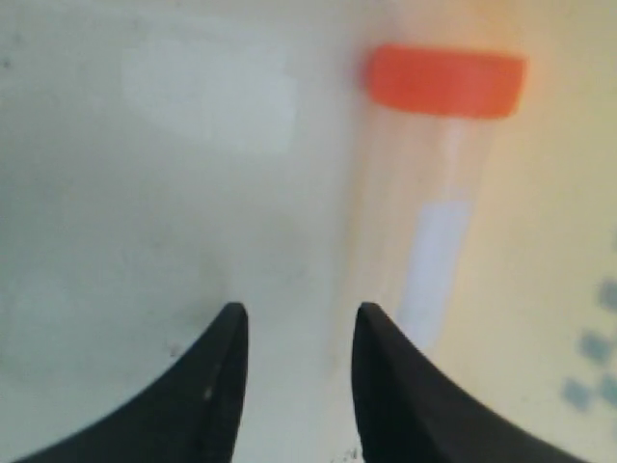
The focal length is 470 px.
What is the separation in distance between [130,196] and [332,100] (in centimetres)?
5.3

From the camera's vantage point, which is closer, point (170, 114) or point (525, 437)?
point (525, 437)

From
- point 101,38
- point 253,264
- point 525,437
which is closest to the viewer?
point 525,437

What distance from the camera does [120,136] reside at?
10.3 cm

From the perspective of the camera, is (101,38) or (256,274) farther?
(256,274)

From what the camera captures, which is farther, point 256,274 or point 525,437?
point 256,274

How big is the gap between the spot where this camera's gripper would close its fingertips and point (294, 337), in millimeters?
21

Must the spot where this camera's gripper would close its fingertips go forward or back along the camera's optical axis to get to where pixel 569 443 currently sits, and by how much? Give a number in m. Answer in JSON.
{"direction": "forward", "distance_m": 0.098}

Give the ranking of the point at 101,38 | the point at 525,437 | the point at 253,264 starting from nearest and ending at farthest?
the point at 525,437 < the point at 101,38 < the point at 253,264

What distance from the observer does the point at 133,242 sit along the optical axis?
0.112 m

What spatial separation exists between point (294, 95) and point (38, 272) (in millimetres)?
71

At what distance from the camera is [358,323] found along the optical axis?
11.1 cm

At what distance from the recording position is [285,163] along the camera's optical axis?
0.391 feet

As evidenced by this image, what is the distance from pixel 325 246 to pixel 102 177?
5.9 centimetres

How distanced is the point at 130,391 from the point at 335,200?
74 mm

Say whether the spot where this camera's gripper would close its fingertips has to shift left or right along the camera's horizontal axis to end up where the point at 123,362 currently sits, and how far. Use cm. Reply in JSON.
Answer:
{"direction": "left", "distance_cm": 4.6}

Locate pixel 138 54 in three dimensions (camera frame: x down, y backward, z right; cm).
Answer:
(-3.2, -9.9, -3.5)

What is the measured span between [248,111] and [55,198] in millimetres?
46

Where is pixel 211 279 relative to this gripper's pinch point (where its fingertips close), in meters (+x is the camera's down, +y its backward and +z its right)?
(-0.014, -0.002, -0.024)

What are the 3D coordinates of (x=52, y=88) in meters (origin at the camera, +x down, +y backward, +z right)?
(-0.024, -0.096, -0.051)

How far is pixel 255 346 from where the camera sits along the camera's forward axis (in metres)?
0.136

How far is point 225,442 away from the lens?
8.7 centimetres

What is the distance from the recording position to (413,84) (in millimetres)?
104

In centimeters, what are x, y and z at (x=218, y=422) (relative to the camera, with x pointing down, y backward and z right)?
(3.5, -8.0, -1.5)

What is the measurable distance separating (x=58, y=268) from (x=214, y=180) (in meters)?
0.040

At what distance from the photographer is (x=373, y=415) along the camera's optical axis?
0.098 m

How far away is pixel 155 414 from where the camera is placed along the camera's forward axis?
0.071 metres
